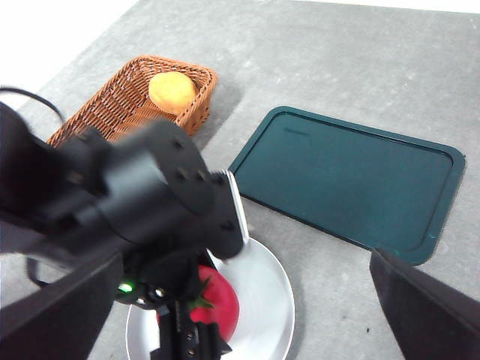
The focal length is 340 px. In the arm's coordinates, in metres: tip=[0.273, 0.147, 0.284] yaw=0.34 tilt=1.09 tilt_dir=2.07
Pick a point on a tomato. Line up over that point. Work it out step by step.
Tomato: pixel (219, 304)
Going straight down, the gripper lands: below the image
Gap right in the image: about -0.081 m
Gap up in the image: about 0.055 m
Image right, in the arm's axes = (cos(yaw), sin(yaw)) = (cos(0.34), sin(0.34)) = (0.943, 0.333)
Image up, in the arm's axes = (-sin(yaw), cos(yaw)) = (-0.333, 0.943)
Move = gap right * image right + gap up * image up = -0.081 * (0.943, 0.333) + 0.055 * (-0.333, 0.943) = (-0.095, 0.025) m
New position = tip + move = (0.273, 0.147) + (-0.095, 0.025) = (0.178, 0.172) m
Distance to move = sqrt((-0.095)^2 + 0.025^2) = 0.098 m
Lined up before the move (within 0.02 m)? 0.098 >= 0.02, so no
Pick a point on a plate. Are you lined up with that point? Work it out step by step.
Plate: pixel (266, 292)
Going straight down, the gripper lands: below the image
Gap right in the image: about -0.047 m
Gap up in the image: about 0.082 m
Image right, in the arm's axes = (cos(yaw), sin(yaw)) = (cos(0.34), sin(0.34)) = (0.943, 0.333)
Image up, in the arm's axes = (-sin(yaw), cos(yaw)) = (-0.333, 0.943)
Move = gap right * image right + gap up * image up = -0.047 * (0.943, 0.333) + 0.082 * (-0.333, 0.943) = (-0.072, 0.062) m
New position = tip + move = (0.273, 0.147) + (-0.072, 0.062) = (0.201, 0.209) m
Distance to move = sqrt((-0.072)^2 + 0.062^2) = 0.095 m
Lined up (within 0.02 m)? 0.095 >= 0.02, so no
